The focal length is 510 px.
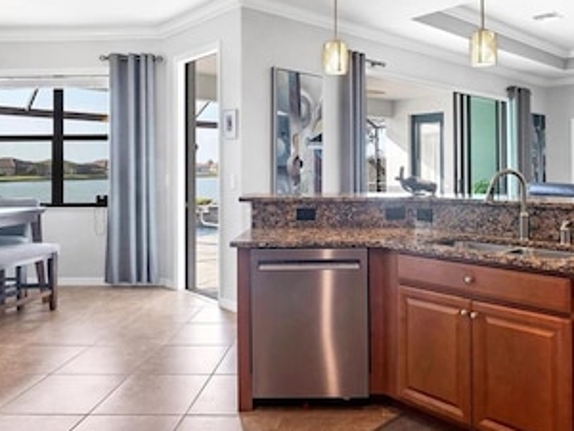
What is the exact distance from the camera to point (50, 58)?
216 inches

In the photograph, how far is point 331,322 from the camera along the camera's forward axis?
2645 millimetres

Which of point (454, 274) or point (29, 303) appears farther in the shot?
point (29, 303)

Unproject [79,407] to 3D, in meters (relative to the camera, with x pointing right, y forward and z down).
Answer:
(-1.06, 2.90, 0.98)

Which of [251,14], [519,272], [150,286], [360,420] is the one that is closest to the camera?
[519,272]

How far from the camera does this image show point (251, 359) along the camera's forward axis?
9.01ft

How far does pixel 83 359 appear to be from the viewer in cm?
358

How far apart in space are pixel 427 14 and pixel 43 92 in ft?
14.2

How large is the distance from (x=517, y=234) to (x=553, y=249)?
0.30 meters

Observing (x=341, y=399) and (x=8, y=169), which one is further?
(x=8, y=169)

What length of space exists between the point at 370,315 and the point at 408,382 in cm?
36

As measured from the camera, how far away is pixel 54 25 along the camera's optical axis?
5336 millimetres

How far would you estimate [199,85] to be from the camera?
23.6ft

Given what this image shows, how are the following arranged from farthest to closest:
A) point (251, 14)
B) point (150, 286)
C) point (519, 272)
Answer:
1. point (150, 286)
2. point (251, 14)
3. point (519, 272)

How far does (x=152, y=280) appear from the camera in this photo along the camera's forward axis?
5.53m

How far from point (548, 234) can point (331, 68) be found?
157 cm

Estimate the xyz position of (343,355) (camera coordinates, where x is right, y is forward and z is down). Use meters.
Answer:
(0.30, 2.66, 0.70)

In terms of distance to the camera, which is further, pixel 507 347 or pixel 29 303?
pixel 29 303

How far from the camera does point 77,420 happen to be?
2.75 meters

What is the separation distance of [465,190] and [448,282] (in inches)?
235

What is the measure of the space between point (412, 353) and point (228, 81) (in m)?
2.87

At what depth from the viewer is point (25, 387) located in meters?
3.16

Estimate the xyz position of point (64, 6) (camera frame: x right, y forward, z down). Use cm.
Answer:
(-199, 468, -190)
